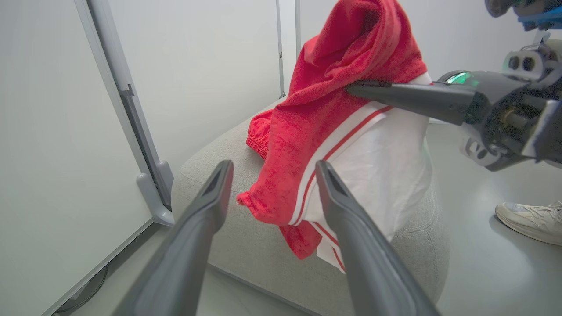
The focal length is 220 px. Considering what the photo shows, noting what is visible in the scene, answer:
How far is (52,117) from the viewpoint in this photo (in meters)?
0.447

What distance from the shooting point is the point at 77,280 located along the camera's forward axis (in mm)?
526

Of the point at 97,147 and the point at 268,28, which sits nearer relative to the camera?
the point at 97,147

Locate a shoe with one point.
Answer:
(531, 220)

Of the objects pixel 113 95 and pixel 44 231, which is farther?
pixel 113 95

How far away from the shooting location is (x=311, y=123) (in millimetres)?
169

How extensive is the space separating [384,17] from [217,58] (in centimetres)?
89.5

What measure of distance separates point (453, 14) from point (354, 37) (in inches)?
47.87

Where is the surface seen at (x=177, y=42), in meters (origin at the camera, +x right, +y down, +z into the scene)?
(-0.348, -0.368, 0.711)

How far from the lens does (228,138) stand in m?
0.570

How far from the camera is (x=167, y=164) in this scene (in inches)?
29.50

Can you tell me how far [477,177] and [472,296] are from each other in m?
0.607

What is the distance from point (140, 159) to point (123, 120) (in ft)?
0.436

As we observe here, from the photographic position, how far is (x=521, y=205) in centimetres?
68.7

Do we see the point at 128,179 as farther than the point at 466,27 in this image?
No

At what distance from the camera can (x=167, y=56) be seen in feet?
2.254

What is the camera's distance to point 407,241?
295 millimetres

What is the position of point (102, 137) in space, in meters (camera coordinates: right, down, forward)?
(-0.468, -0.038, 0.550)
